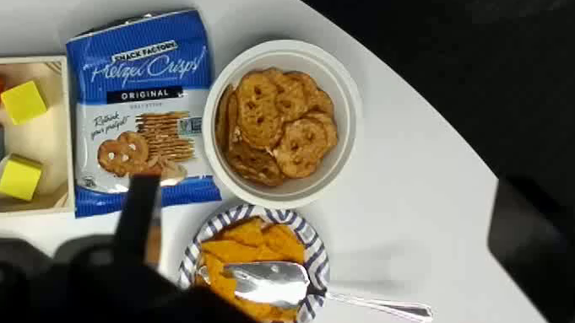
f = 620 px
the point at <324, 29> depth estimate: 60.9 cm
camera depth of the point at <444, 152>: 67.2 cm
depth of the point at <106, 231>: 57.8 cm
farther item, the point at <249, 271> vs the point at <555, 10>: The point at <555, 10>
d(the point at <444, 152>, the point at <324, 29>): 18.4 cm
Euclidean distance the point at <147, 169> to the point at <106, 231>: 7.8 cm
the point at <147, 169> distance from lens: 55.3 cm
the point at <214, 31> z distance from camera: 57.5 cm
